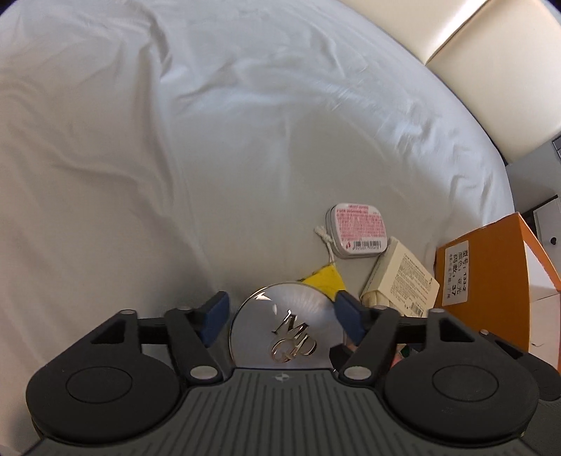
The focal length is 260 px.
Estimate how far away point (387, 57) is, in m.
0.486
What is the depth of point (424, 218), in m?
0.293
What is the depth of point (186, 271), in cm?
17.0
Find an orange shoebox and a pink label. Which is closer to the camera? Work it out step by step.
Orange shoebox: pixel (491, 280), depth ≈ 18.4 cm
Pink label: pixel (357, 235), depth ≈ 22.1 cm
Compare the depths: 18.4 < 22.1
Closer: orange shoebox
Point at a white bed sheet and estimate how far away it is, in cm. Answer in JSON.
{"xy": [175, 158], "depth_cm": 19.8}
